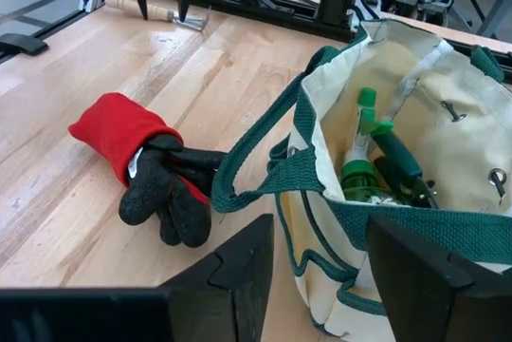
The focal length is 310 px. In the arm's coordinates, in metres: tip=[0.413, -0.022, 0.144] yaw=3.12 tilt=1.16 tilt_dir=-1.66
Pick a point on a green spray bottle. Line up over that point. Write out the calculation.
Green spray bottle: at (364, 156)
Where the gripper would land: below the picture
Gap right in the picture ~ 0.060 m
Gap up in the picture ~ 0.118 m
Picture right, in the arm's axes = (cos(yaw), sin(yaw)) = (cos(3.12), sin(3.12)) = (-1.000, 0.022)
Picture up, in the arm's axes = (-sin(yaw), cos(yaw)) = (-0.022, -1.000)
Move = gap right * picture right + gap up * picture up = 0.060 * (-1.000, 0.022) + 0.118 * (-0.022, -1.000) = (-0.063, -0.117) m
New position = tip + move = (0.413, -0.022) + (-0.063, -0.117) = (0.350, -0.139) m
Distance to move = sqrt((-0.063)**2 + (-0.117)**2) = 0.133 m
Lined up before the move (within 0.02 m)? 0.133 >= 0.02, so no
